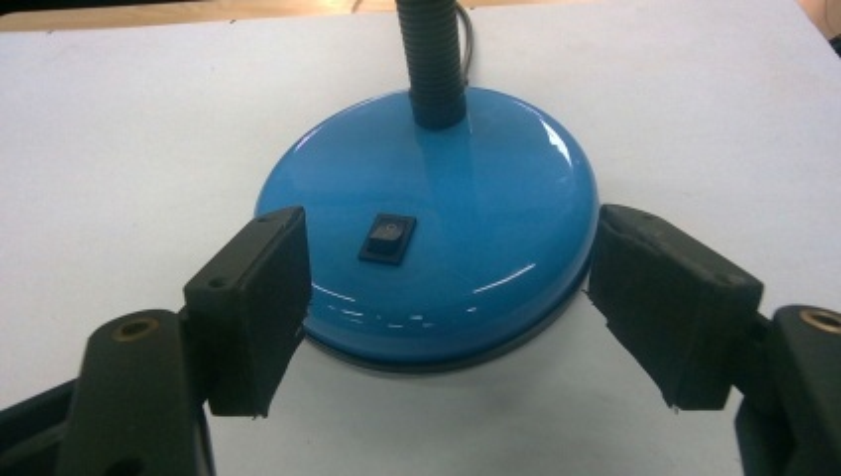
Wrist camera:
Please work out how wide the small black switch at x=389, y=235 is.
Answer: Looks like 0.013 meters.
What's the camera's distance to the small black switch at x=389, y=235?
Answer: It's about 0.150 meters away.
